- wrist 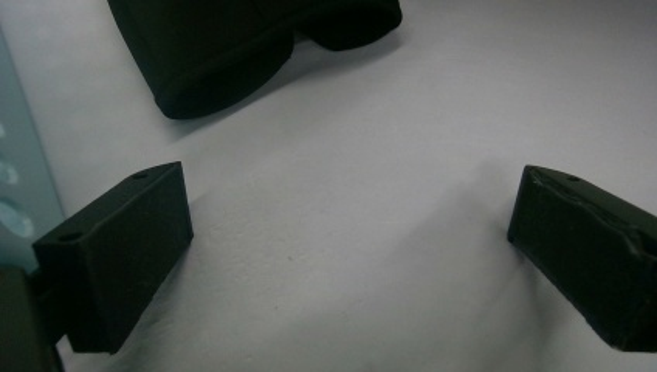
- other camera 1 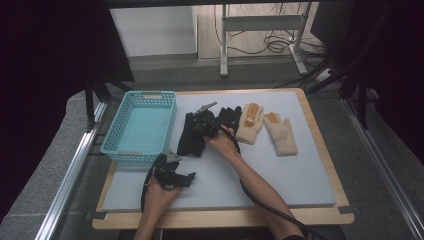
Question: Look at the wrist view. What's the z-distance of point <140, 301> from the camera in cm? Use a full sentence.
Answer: The distance between the lens and point <140, 301> is 6.8 centimeters.

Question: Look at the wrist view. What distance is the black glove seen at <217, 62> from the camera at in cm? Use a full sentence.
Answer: Measured from the camera, the black glove seen at <217, 62> is 10.3 centimeters away.

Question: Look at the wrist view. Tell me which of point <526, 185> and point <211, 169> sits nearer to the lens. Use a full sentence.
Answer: Weighing point <526, 185> against point <211, 169> for camera distance, the nearer is point <526, 185>.

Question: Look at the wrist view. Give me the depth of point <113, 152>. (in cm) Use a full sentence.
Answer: In camera coordinates, point <113, 152> has a depth of 10.7 centimeters.

